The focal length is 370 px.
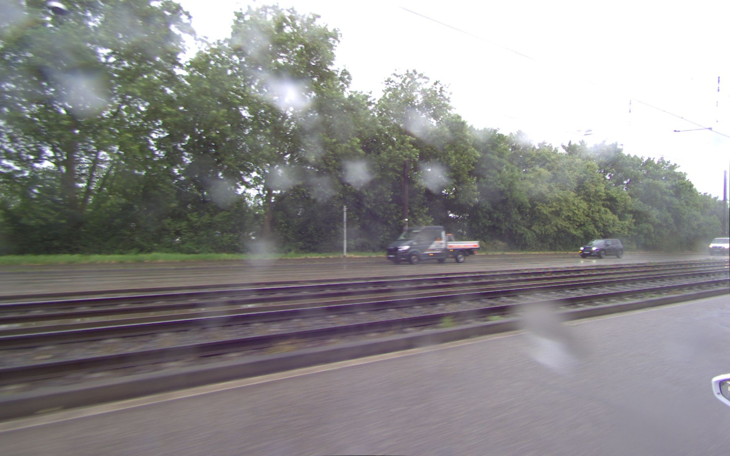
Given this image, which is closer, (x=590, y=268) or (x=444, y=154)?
(x=590, y=268)

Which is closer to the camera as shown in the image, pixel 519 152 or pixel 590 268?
pixel 590 268

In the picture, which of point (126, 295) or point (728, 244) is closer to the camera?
point (126, 295)

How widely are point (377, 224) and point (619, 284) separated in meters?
21.0

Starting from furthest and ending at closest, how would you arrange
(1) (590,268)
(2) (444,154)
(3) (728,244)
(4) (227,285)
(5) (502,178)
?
(3) (728,244)
(5) (502,178)
(2) (444,154)
(1) (590,268)
(4) (227,285)

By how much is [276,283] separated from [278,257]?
13996mm

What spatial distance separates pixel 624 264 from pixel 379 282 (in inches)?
564

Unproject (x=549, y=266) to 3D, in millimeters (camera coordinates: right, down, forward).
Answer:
(8188, 1525, 16826)

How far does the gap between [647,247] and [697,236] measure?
11619mm

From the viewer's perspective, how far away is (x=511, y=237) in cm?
3847

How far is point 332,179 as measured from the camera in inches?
1063

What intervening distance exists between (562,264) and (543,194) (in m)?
23.2

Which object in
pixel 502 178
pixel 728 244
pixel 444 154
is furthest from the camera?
pixel 728 244

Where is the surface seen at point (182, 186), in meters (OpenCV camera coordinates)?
(-14.31, -3.33, 28.93)

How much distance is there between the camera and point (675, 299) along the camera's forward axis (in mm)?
8679

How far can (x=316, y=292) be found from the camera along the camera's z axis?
8528 mm

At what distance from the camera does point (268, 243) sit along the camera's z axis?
2797 centimetres

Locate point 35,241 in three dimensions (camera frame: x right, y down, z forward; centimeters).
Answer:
(-1975, 61, 2222)

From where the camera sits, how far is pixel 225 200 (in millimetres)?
26844

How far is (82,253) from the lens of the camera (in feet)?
68.6

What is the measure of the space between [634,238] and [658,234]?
14.3 ft

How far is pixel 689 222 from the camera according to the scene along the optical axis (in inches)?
1929

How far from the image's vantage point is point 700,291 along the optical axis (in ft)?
31.7
